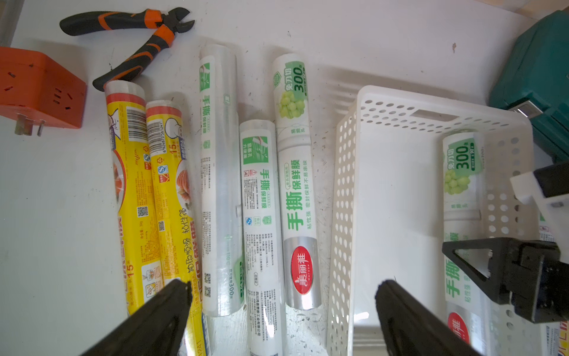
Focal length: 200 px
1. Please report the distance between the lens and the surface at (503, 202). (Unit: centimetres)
It's about 26.6 centimetres away.
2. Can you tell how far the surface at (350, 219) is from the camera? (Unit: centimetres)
Estimated at 23.0 centimetres.
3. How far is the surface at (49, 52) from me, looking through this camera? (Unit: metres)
Around 0.259 metres.
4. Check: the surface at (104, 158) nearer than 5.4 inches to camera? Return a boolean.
False
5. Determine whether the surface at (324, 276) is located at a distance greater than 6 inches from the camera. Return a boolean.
True
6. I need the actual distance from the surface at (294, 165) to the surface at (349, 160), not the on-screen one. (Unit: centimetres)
That's roughly 6.8 centimetres.
